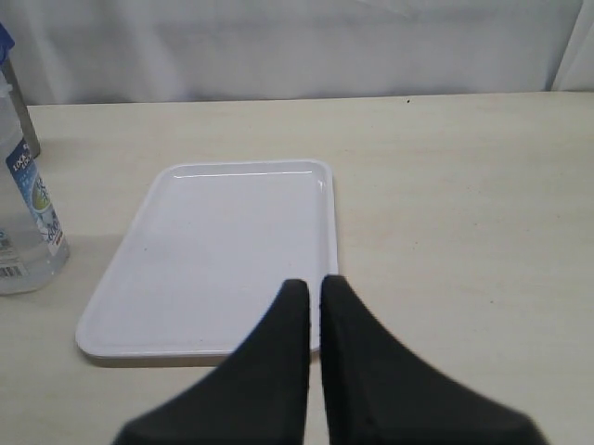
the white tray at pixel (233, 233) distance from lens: 43.2 cm
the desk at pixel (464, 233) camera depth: 42.2 cm
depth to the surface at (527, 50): 65.0 cm
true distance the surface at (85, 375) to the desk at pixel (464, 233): 32.9 cm
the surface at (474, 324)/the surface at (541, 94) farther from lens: the surface at (541, 94)
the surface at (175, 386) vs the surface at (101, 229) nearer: the surface at (175, 386)
